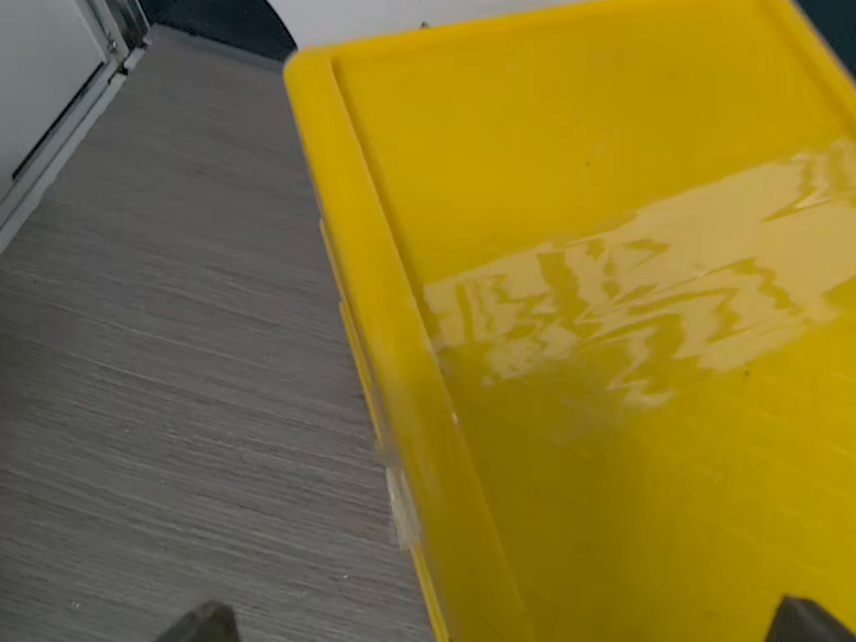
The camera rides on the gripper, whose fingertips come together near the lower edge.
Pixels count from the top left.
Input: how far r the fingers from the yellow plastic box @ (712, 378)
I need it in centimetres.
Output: About 8.2 centimetres straight-line.
